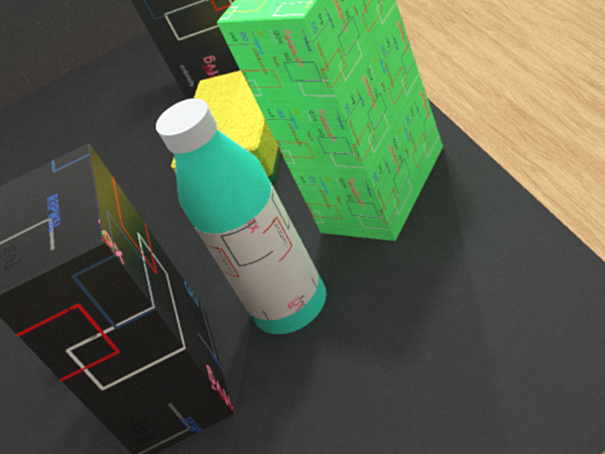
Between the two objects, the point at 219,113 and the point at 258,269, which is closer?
the point at 258,269

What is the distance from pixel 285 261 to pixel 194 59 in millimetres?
328

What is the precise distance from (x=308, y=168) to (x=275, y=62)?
0.281 ft

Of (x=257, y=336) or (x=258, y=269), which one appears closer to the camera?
(x=258, y=269)

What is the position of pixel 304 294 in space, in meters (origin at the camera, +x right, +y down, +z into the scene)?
(0.001, 0.042, 0.514)

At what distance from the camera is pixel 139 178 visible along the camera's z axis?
2.353ft

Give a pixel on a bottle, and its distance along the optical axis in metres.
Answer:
[241, 220], 0.464 metres

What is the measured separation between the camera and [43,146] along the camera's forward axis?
81.8 centimetres

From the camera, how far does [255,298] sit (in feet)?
1.661

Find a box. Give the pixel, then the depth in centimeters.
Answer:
(103, 304), 42.0 centimeters

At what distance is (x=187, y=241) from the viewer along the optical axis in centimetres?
63.1

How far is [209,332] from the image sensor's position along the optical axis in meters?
0.544

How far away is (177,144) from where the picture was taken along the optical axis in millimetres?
439

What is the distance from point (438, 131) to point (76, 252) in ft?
0.960

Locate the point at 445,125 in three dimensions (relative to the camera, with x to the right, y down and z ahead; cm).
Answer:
(10.8, -7.6, 61.8)

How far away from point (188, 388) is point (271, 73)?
0.188 m

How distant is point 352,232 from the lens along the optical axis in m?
0.565

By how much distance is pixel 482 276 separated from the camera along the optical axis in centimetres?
50.2
